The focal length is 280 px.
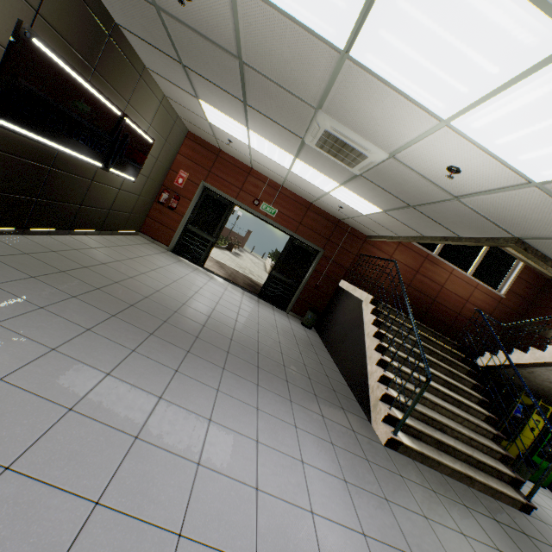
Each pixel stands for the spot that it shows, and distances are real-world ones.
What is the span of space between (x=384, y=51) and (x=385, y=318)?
15.1 ft

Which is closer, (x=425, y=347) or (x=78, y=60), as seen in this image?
(x=78, y=60)

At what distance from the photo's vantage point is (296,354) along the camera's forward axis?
5547 millimetres

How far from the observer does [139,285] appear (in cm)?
464

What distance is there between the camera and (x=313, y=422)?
3486mm

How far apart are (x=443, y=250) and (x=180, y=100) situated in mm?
8480

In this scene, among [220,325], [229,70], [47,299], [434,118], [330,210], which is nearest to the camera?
[434,118]

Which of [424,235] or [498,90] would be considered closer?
[498,90]

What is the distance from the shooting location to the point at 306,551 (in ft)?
6.20

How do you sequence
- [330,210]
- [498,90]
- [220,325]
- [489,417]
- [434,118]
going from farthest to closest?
[330,210] > [489,417] > [220,325] > [434,118] > [498,90]

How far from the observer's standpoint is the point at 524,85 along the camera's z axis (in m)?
1.67

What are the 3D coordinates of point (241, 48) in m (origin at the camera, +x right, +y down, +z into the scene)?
(-0.35, -2.32, 2.82)

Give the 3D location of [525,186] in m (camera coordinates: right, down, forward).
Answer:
(2.31, -0.82, 2.55)

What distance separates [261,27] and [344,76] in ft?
2.71

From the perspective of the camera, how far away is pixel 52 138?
3707mm

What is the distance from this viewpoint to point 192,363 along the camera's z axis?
3.30 m

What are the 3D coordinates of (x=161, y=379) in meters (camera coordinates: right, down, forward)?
(-1.14, 1.03, 2.75)

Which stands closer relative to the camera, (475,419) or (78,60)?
(78,60)

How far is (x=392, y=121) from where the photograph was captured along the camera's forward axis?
8.67ft

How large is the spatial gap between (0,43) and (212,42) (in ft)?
6.71

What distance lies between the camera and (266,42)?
2533 millimetres

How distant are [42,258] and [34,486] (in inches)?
131

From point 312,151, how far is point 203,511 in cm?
450
